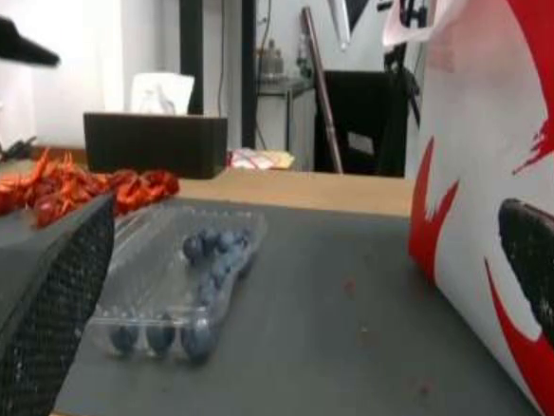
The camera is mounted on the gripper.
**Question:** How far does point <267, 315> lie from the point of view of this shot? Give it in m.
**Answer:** 0.364 meters

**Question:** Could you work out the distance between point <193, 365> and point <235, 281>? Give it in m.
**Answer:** 0.115 meters

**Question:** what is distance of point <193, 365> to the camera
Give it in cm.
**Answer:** 30.2 centimeters

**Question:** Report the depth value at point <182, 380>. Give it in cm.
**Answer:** 28.8 centimeters

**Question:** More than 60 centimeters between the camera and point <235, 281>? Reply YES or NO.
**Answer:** NO

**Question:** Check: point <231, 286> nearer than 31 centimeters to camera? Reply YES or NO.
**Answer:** NO

